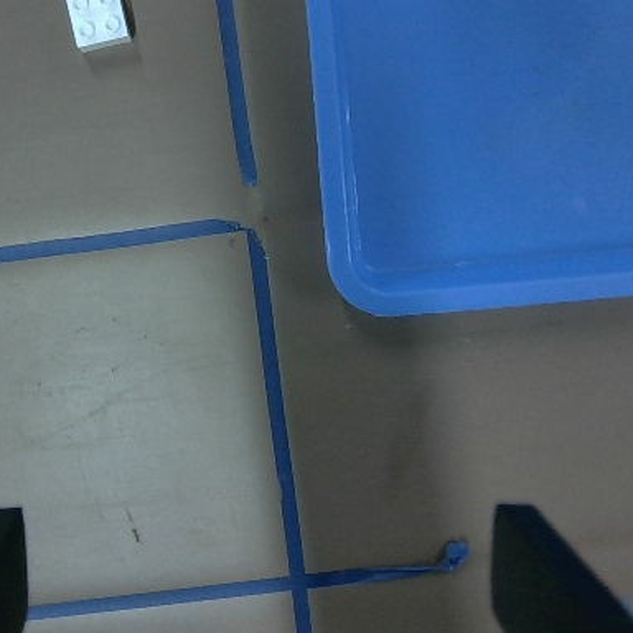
To point directly at the white block, which way does the arm need to shift in the wrist camera view, upward or downward?
[A] down
[B] up
B
side-to-side offset of the white block from fingertips
[A] 8.0 cm right
[B] 8.0 cm left
B
Where is the blue tray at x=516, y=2 relative to my fingertips, in my own frame?
[A] 18.1 cm right / 17.1 cm up / 32.9 cm forward
[B] 18.1 cm left / 17.1 cm down / 32.9 cm forward
[C] 18.1 cm left / 17.1 cm up / 32.9 cm forward
[D] 18.1 cm right / 17.1 cm down / 32.9 cm forward
A
